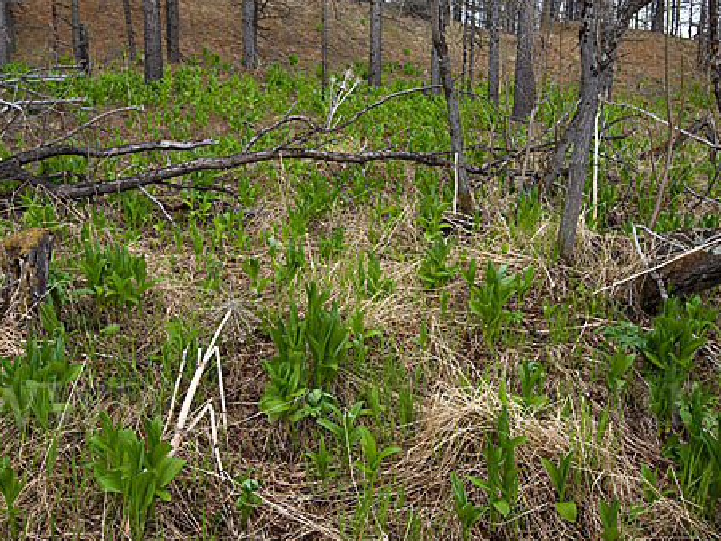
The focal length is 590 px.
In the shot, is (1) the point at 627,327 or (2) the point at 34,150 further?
(2) the point at 34,150

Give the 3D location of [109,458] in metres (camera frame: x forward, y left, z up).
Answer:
(2.11, 0.88, -0.66)

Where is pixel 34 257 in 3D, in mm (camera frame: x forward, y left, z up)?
(2966, 1593, 63)

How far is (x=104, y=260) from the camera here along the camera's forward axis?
3227 millimetres

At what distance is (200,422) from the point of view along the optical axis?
8.37ft

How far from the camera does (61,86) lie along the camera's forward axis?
33.9 ft

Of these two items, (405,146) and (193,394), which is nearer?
(193,394)

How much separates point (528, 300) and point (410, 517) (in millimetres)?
1673

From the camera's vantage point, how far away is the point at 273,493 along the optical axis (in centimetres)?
228

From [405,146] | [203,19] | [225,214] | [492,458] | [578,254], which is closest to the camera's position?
[492,458]

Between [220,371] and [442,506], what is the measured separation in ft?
3.83

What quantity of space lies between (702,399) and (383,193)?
11.5 feet

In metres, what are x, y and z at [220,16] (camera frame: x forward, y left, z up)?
(23.27, 5.45, 9.95)

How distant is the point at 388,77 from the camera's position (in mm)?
19560

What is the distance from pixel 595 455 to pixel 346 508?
1.00 m

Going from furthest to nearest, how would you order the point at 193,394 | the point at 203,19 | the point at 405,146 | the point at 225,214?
the point at 203,19 → the point at 405,146 → the point at 225,214 → the point at 193,394

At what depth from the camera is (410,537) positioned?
208 cm

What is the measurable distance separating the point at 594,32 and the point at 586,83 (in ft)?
0.92

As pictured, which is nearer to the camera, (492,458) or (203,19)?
(492,458)

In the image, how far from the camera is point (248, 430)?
2.55m

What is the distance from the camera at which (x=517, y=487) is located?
2.15 metres

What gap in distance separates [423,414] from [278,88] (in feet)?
37.9

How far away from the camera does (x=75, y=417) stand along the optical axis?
246 cm
